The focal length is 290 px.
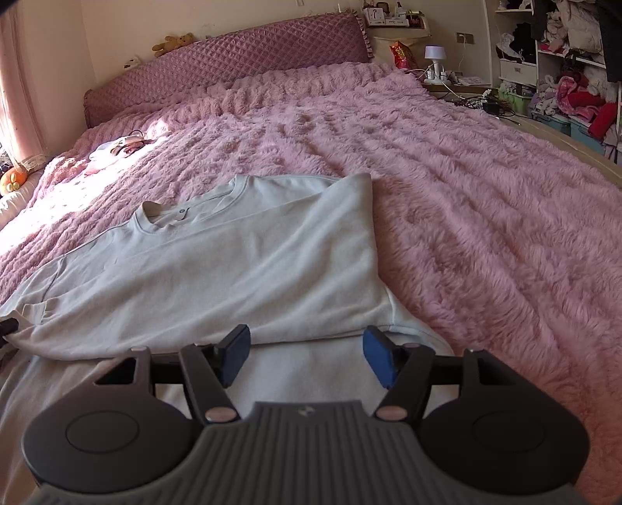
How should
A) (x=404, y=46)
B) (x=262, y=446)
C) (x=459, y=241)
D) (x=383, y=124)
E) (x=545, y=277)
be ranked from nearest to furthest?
(x=262, y=446) < (x=545, y=277) < (x=459, y=241) < (x=383, y=124) < (x=404, y=46)

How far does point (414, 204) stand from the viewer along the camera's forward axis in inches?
11.44

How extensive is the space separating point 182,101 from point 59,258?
149.2 cm

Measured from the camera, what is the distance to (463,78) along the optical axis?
1.093m

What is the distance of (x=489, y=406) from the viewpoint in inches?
2.06

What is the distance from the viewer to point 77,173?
105.3 centimetres

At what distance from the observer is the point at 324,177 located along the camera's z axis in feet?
1.215

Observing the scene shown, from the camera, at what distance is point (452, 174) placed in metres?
0.325

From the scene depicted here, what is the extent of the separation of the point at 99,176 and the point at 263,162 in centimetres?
79.1

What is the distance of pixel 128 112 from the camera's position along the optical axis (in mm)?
1467

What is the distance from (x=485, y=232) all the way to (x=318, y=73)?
60.29 inches

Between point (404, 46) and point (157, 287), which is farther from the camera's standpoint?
point (404, 46)

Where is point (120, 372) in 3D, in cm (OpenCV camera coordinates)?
(-5.6, 3.4, 7.1)

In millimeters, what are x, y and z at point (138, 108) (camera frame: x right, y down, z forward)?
(-1091, -1002, 1484)

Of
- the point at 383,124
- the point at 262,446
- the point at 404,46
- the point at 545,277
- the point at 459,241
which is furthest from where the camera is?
the point at 404,46

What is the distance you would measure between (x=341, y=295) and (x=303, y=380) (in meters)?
0.067

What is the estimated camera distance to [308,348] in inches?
7.22

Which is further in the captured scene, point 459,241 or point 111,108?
point 111,108

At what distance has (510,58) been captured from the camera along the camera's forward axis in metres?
1.461

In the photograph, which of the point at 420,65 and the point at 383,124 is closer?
the point at 383,124

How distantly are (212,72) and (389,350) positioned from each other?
1931mm

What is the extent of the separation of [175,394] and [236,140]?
0.681m

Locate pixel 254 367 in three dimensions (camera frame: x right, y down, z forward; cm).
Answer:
(-3.3, 6.9, 17.8)
